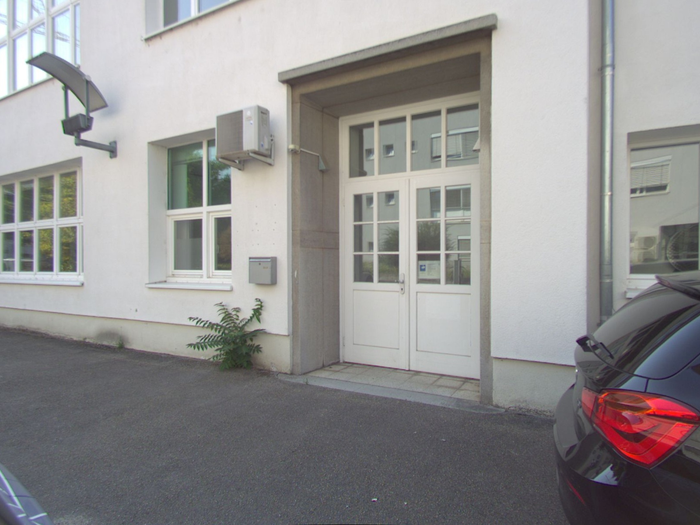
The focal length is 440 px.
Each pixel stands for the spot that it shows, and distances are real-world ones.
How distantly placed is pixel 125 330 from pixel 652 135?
7335 mm

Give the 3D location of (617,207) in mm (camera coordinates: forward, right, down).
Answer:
(3940, 2407, -480)

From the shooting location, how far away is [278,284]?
5.27 meters

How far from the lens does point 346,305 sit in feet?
19.0

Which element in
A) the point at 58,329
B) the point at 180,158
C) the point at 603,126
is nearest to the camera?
the point at 603,126

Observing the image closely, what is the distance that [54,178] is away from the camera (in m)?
8.50

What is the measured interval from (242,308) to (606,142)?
14.3 ft

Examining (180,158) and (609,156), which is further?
(180,158)

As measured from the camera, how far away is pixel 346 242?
5784 mm

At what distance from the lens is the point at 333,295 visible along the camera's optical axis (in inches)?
226

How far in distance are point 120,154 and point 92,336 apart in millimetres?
3025

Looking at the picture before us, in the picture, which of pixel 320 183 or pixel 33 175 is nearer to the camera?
pixel 320 183

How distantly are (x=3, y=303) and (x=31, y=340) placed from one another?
1846mm

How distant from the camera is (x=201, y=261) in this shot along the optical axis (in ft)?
21.2

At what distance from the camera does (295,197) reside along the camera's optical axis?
5239 mm

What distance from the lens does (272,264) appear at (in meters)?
5.20

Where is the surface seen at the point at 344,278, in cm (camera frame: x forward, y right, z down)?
(582, -8, 20)

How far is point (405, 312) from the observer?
211 inches

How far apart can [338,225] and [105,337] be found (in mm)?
4467

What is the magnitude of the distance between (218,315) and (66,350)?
310cm

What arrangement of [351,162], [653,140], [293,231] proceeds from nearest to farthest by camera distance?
[653,140] → [293,231] → [351,162]

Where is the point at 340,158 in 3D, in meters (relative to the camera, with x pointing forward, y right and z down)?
(5.78, -0.13, -1.34)

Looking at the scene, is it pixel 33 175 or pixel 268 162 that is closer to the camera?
pixel 268 162
